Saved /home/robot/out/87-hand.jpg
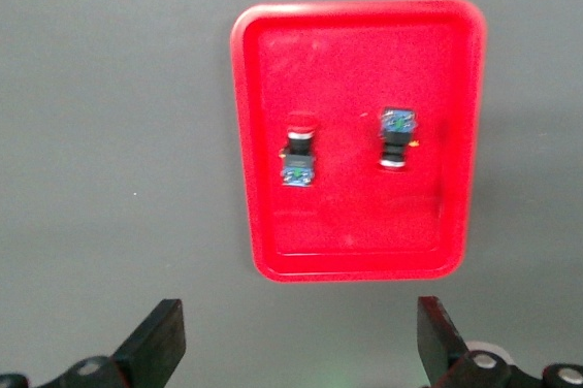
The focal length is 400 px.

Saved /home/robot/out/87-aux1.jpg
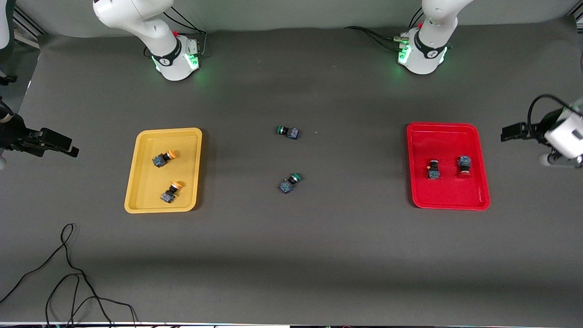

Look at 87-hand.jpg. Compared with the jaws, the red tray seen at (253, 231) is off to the left.
